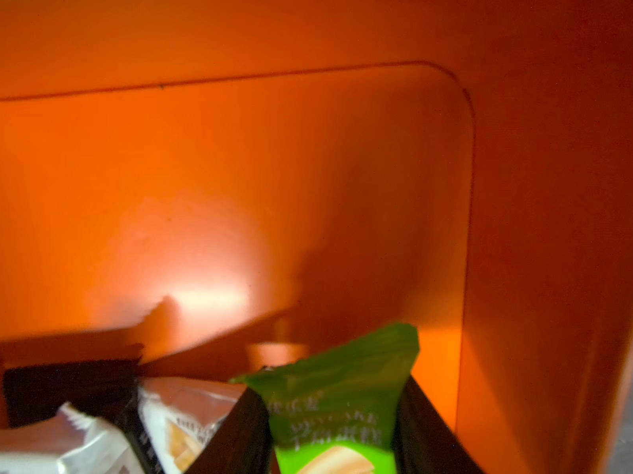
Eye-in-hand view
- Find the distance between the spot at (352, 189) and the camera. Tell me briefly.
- The camera is separated from the spot at (352, 189) by 9 cm.
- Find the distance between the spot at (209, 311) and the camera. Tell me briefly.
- The camera is separated from the spot at (209, 311) by 11 cm.
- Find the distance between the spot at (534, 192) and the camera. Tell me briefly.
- The camera is separated from the spot at (534, 192) by 7 cm.
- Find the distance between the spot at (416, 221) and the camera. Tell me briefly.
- The camera is separated from the spot at (416, 221) by 10 cm.
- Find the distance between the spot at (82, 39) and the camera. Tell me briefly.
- The camera is separated from the spot at (82, 39) by 8 cm.
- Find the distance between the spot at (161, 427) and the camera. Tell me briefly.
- The camera is separated from the spot at (161, 427) by 10 cm.
